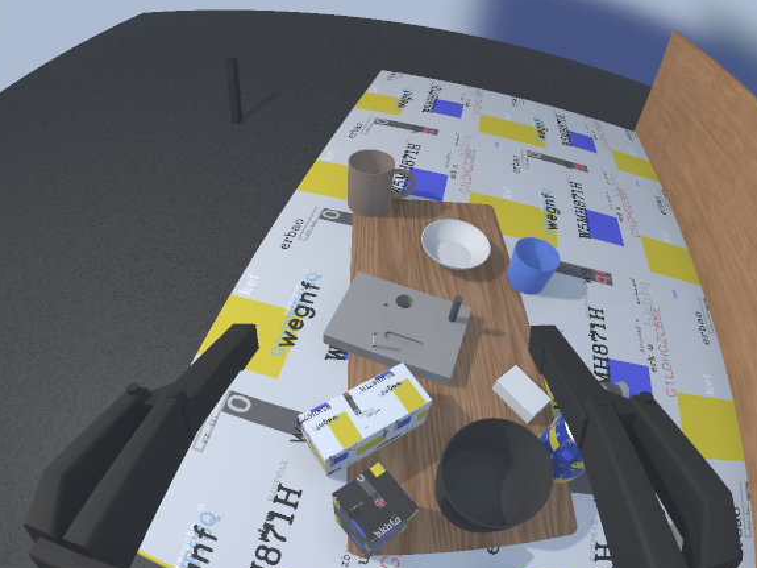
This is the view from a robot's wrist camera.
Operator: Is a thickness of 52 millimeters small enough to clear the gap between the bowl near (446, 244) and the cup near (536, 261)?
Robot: No
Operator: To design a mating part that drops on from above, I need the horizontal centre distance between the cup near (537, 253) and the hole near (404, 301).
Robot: 224 millimeters
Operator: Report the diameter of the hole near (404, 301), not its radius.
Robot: 26 millimeters
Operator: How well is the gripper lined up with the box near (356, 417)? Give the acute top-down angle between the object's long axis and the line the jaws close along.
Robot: 36°
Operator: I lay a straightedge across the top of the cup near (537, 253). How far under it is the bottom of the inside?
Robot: 57 millimeters
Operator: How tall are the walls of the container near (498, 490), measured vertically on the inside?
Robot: 74 millimeters
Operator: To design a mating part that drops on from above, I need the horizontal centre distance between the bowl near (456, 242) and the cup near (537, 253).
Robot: 131 millimeters
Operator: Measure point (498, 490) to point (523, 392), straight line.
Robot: 134 millimeters
